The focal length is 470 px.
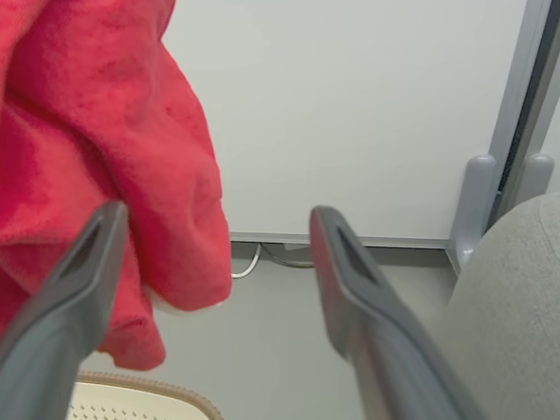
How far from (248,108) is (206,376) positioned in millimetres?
402

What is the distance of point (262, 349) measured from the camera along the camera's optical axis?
722 mm

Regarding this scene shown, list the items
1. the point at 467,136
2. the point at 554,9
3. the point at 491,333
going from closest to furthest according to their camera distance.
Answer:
the point at 491,333 → the point at 554,9 → the point at 467,136

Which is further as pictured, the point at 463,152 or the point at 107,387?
the point at 463,152

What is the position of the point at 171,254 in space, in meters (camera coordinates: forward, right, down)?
(0.138, -0.033, 0.013)

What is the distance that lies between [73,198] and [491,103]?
676 mm

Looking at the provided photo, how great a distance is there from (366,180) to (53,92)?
2.212 ft

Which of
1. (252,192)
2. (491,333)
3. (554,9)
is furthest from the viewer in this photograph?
(252,192)

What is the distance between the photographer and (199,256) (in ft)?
0.469

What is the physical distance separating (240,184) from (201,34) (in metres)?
0.249

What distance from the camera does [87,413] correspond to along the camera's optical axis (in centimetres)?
51.1

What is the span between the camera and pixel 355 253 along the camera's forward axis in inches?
3.56

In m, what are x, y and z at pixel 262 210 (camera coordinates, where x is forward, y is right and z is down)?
(0.792, -0.032, -0.001)

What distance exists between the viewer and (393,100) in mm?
672

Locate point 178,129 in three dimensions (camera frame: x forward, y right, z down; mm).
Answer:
(141, -32, -25)

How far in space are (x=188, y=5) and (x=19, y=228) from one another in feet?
1.893

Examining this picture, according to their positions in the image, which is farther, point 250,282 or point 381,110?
point 250,282

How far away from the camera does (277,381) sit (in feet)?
2.216

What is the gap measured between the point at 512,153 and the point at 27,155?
2.473 ft

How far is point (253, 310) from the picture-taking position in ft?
2.579

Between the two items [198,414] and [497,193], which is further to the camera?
[497,193]

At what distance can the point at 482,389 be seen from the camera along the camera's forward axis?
42.1cm

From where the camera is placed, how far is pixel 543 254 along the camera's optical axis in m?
0.406
